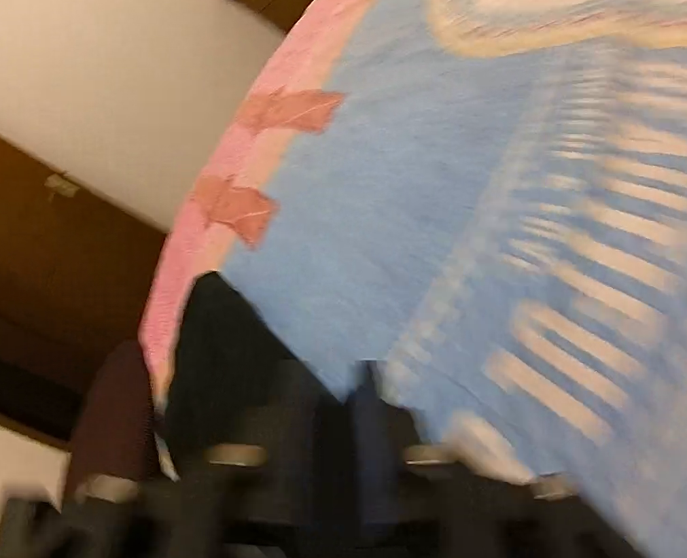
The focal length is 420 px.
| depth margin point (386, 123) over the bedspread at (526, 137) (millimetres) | 104 |
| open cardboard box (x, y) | not found |
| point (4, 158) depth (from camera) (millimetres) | 1405 |
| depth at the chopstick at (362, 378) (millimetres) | chopstick not found |
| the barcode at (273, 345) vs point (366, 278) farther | can't see any barcode |
